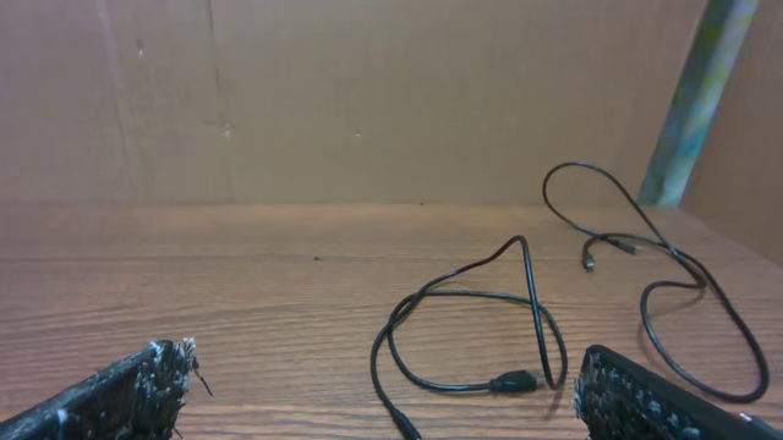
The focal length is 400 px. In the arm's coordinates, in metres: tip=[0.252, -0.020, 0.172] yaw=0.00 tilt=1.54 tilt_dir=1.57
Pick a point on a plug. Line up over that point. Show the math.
Plug: at (515, 380)
Spot straight below the gripper: below the image
Offset right in the image: about 0.105 m
Offset up in the image: about 0.152 m
Image right, in the arm's axes = (cos(yaw), sin(yaw)) = (cos(0.00), sin(0.00)) = (1.000, 0.000)
Image up, in the arm's axes = (-sin(yaw), cos(yaw)) = (0.000, 1.000)
Move = offset right * image right + offset up * image up = 0.105 * (1.000, 0.000) + 0.152 * (0.000, 1.000) = (0.105, 0.152) m
Goal = tip + move = (0.252, -0.020) + (0.105, 0.152) = (0.357, 0.132) m
Length of the move = sqrt(0.105^2 + 0.152^2) = 0.185 m
Lined up before moving (within 0.02 m)? 0.185 >= 0.02, so no
